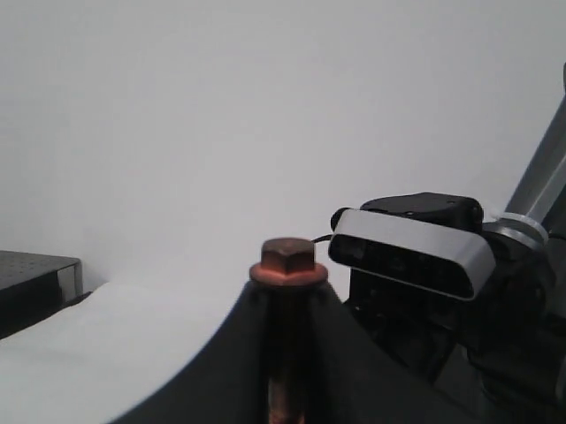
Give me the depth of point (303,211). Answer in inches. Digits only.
29.7
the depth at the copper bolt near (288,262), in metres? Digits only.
0.104
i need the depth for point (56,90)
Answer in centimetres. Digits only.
84.2
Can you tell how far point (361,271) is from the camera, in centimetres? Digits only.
23.6
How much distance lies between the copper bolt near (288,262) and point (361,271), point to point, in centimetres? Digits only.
14.0
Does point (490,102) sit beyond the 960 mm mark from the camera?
no
